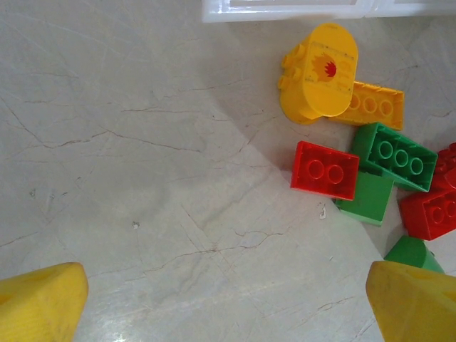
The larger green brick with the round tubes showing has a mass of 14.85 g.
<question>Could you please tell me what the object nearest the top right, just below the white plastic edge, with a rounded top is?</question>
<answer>It is a yellow toy block with a rounded end and a red printed mark on it.</answer>
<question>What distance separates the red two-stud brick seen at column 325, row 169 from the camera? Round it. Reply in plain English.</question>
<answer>In camera coordinates, the red two-stud brick seen at column 325, row 169 has a depth of 19 cm.</answer>
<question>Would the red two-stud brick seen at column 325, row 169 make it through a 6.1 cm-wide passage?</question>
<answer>Yes.</answer>
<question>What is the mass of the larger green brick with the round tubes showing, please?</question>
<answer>The mass of that green brick is 14.85 g.</answer>
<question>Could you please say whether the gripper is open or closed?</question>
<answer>The gripper is open, with its two fingers set wide apart.</answer>
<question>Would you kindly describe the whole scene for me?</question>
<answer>Several colourful toy building bricks are gathered on the right side of a pale grey, cracked-looking surface. Part of a white plastic object shows along the top edge, and two yellow gripper fingers appear at the bottom corners. The left side of the surface is mostly empty.</answer>
